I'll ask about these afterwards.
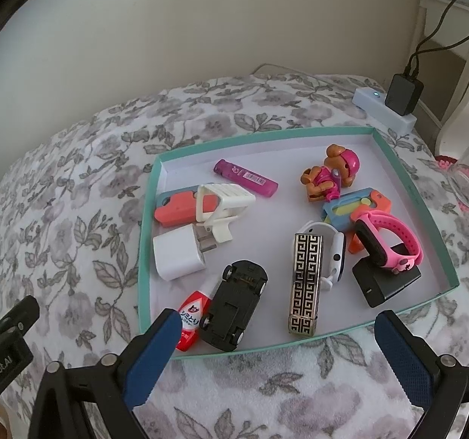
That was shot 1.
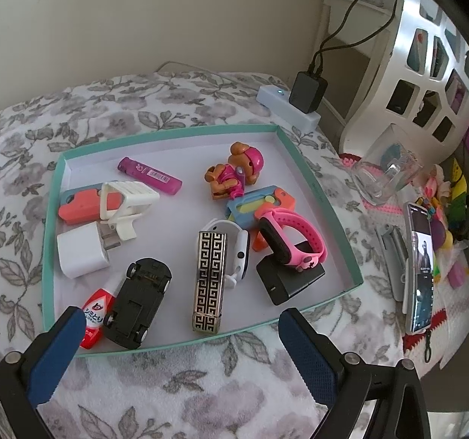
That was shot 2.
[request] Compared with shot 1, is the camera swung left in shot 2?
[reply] No
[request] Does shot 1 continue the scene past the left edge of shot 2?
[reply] Yes
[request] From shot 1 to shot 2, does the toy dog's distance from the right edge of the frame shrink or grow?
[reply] Grow
